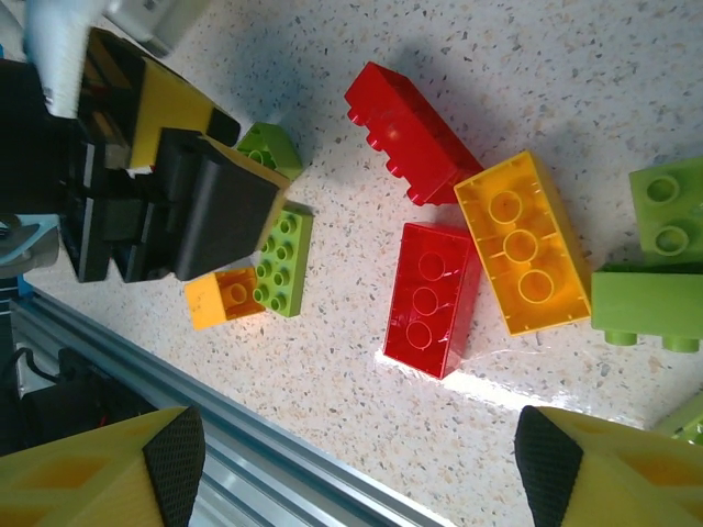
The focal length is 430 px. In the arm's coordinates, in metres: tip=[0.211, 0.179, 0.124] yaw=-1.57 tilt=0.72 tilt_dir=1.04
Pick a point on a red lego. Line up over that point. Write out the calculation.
Red lego: pixel (428, 154)
Spot straight below the gripper: (504, 333)
Offset right in the image ≈ -0.029 m
Offset up in the image ≈ 0.070 m
Image right, in the arm's axes = (cos(yaw), sin(yaw)) = (cos(-1.57), sin(-1.57)) = (0.001, -1.000)
Image up, in the arm's axes = (-sin(yaw), cos(yaw)) = (1.000, 0.001)
Move = offset right · image right + offset up · image up = -0.029 · (0.001, -1.000) + 0.070 · (1.000, 0.001) = (0.070, 0.029) m
Goal = tip + move = (0.211, 0.179) + (0.070, 0.029) = (0.281, 0.208) m
Length of the move = √(0.070² + 0.029²) = 0.076 m
Already lined up (within 0.02 m)? 0.076 ≥ 0.02, so no
